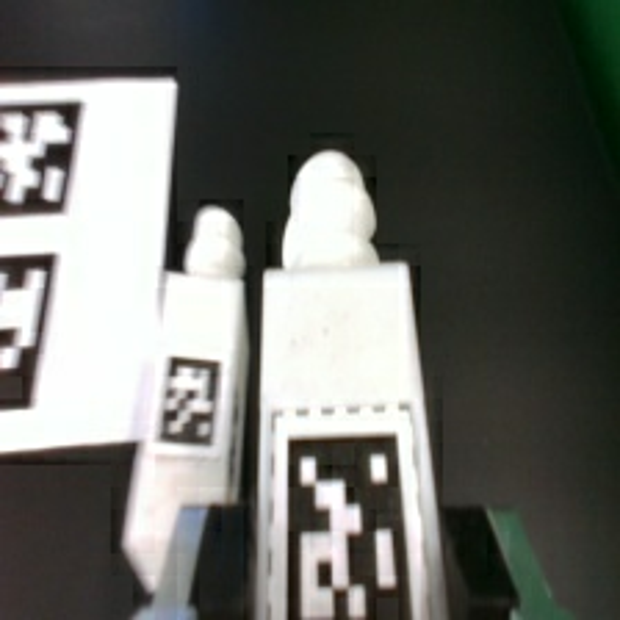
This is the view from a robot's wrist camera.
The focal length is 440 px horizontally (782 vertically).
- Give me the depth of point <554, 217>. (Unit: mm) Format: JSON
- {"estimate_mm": 246}
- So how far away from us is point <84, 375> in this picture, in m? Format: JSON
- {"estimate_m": 0.198}
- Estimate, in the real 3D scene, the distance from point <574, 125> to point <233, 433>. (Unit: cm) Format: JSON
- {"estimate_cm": 23.7}
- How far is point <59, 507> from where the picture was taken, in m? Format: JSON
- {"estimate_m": 0.177}
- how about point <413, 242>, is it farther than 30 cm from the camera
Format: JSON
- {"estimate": false}
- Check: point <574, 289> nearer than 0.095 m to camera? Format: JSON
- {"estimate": false}
